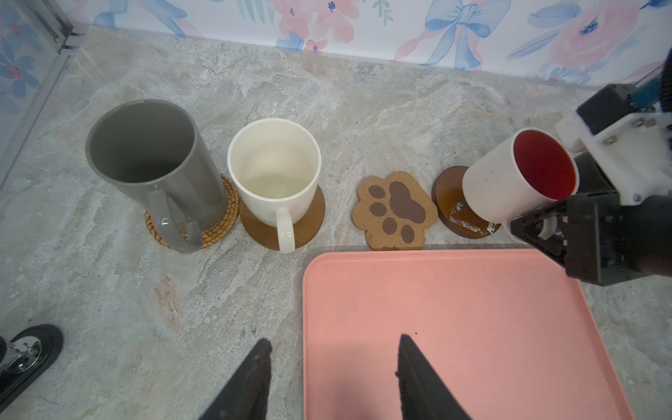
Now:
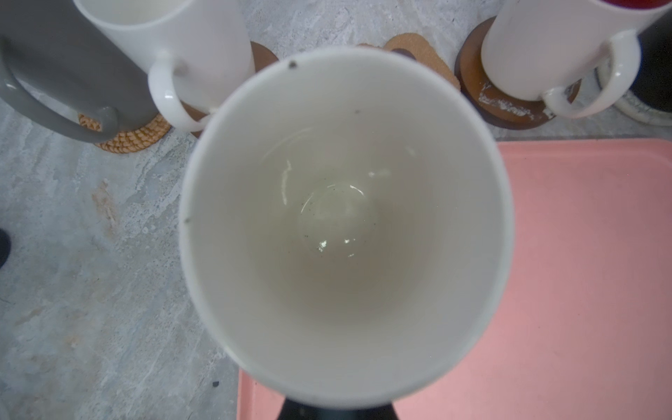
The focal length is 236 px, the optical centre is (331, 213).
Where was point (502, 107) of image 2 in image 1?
[464, 225]
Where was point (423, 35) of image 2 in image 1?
[410, 173]
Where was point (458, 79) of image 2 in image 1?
[434, 204]
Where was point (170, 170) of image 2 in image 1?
[230, 266]
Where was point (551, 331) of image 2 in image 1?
[512, 381]
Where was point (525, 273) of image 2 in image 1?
[491, 340]
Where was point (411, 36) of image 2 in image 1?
[404, 173]
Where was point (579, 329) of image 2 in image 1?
[527, 377]
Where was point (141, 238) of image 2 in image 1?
[203, 328]
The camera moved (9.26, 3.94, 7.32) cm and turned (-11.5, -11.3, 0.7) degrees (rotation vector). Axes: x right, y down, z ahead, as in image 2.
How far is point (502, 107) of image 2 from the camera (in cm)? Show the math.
Match in image 1: (464, 225)
Lens distortion: small, but non-square pixels can throw off triangulation
Depth by eye ≈ 20.9 cm
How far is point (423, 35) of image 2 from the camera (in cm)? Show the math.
Match in image 1: (410, 173)
Lens distortion: small, but non-square pixels can throw off triangulation
Depth by eye ≈ 23.7 cm
